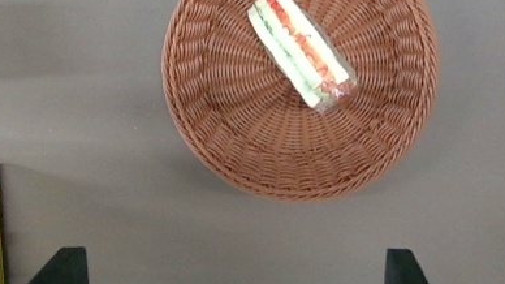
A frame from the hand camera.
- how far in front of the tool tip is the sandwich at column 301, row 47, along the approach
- around 339 millimeters
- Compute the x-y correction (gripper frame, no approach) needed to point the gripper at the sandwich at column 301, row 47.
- 37 millimeters to the right, 42 millimeters up
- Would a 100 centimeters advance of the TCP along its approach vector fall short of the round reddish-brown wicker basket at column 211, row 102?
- no
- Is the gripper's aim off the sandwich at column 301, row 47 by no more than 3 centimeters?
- no
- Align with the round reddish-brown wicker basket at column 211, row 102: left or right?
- left
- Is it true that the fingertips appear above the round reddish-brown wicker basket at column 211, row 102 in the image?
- no
